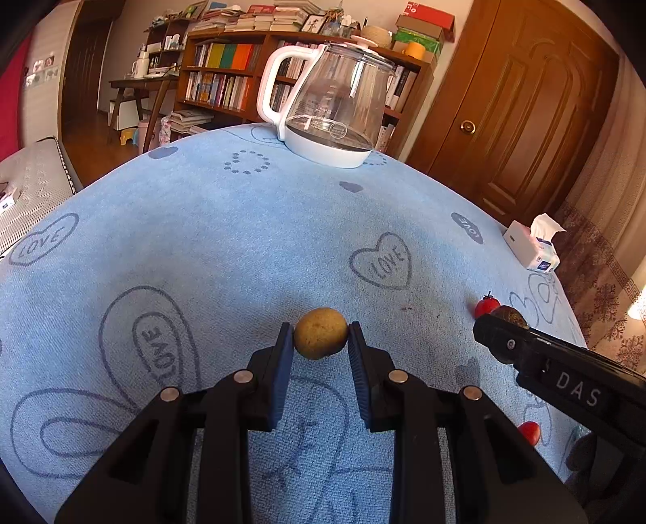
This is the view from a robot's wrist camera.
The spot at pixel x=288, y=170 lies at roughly 28.1cm from the camera.
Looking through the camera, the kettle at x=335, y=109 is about 30.5cm away.
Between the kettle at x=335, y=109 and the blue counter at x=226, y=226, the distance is 24.6cm.
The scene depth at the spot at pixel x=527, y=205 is 89.3cm.
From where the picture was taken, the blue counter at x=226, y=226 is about 18.5cm away.
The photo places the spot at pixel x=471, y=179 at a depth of 100.2cm.
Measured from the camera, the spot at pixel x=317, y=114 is 31.1cm away.
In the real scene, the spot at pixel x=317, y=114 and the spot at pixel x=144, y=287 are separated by 31.4cm, point to point.
